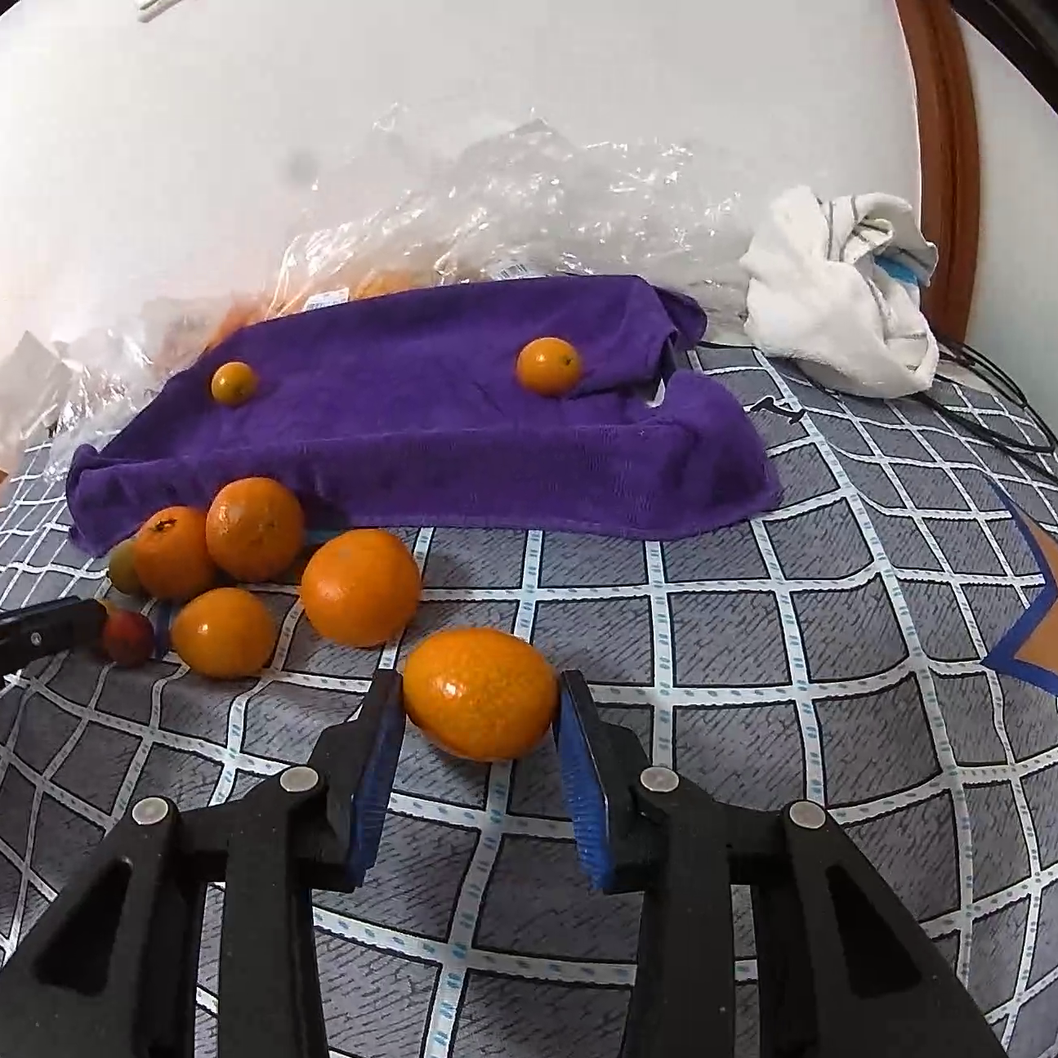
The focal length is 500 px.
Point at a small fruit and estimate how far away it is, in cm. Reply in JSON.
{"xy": [479, 691], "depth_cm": 10.2}
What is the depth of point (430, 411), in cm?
25.8
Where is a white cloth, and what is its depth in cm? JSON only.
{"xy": [838, 270], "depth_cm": 19.1}
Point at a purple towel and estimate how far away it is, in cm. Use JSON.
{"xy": [389, 411], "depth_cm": 26.7}
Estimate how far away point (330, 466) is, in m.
0.190
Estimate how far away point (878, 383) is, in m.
0.198
